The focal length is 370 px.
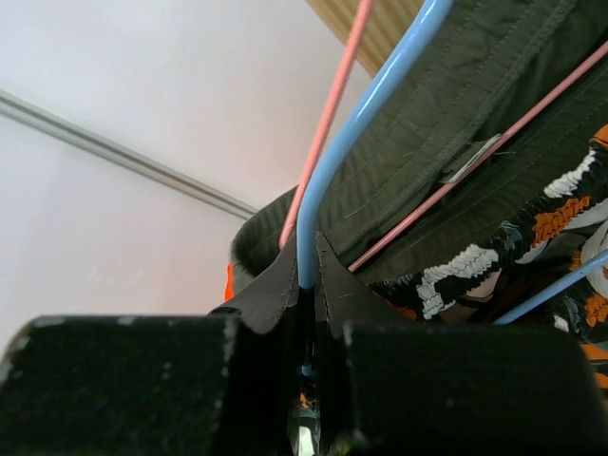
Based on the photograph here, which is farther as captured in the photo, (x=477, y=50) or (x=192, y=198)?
(x=192, y=198)

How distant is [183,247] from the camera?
0.82 metres

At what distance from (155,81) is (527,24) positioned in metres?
0.49

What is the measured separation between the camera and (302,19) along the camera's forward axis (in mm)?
417

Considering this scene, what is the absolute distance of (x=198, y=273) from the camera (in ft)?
2.73

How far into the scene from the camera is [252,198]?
0.80m

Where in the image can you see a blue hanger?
(370, 95)

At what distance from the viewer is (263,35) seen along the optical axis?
1.458ft

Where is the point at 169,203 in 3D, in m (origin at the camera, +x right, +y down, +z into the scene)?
(-0.274, -0.026, 0.813)

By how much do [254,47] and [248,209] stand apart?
43.0 cm

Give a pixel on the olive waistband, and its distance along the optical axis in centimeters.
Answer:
(456, 95), 17.7 centimeters

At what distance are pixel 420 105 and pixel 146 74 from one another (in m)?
0.45

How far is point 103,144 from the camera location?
0.68 metres

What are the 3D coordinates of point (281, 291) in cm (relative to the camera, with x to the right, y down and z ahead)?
(-0.4, 1.8, 9.1)

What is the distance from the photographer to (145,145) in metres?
0.69

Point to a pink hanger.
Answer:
(328,123)

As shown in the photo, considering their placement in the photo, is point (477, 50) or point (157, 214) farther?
point (157, 214)

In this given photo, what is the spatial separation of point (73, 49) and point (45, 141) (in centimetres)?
23.3

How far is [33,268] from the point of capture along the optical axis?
2.020ft
